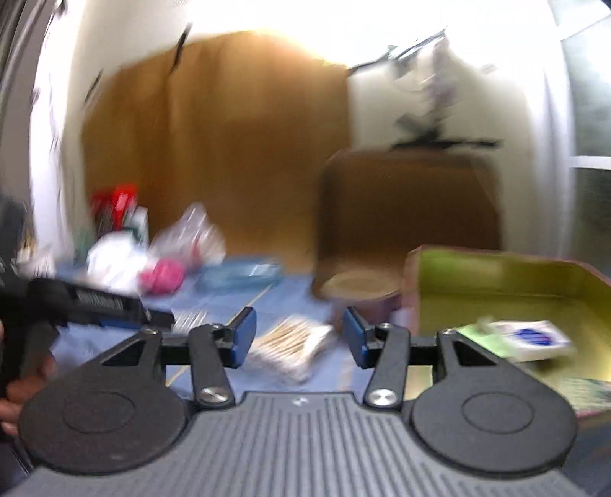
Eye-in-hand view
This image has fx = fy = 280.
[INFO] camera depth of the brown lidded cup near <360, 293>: 29.9 cm
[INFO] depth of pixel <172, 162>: 59.6 cm
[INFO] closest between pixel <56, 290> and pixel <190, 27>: pixel <56, 290>
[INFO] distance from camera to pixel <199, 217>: 57.3 cm
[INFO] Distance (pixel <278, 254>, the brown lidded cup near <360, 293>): 32.3 cm
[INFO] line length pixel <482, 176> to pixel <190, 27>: 74.0 cm
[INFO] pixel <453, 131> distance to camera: 47.7 cm
